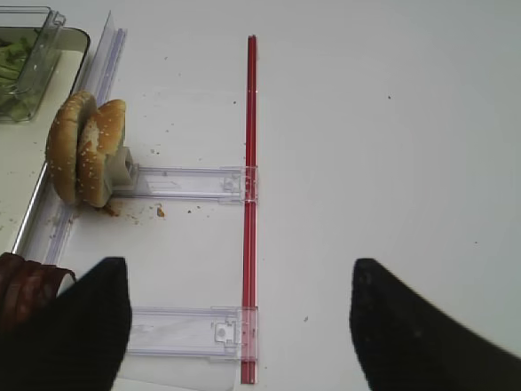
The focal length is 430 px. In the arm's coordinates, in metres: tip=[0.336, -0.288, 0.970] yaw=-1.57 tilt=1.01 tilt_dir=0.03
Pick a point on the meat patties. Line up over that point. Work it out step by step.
Meat patties: at (17, 291)
Spot straight below the gripper: below the image
Offset right in the image ~ -0.147 m
Offset up in the image ~ 0.060 m
Image right, in the arm's axes = (cos(yaw), sin(yaw)) = (cos(-1.57), sin(-1.57)) = (0.001, -1.000)
Image up, in the arm's axes = (-sin(yaw), cos(yaw)) = (1.000, 0.001)
Move = offset right * image right + offset up * image up = -0.147 * (0.001, -1.000) + 0.060 * (1.000, 0.001) = (0.060, 0.147) m
Goal = tip + move = (0.336, -0.288) + (0.060, 0.147) = (0.396, -0.141) m
Length of the move = sqrt(0.060**2 + 0.147**2) = 0.159 m
Lined up already (within 0.02 m)? 0.159 >= 0.02, so no
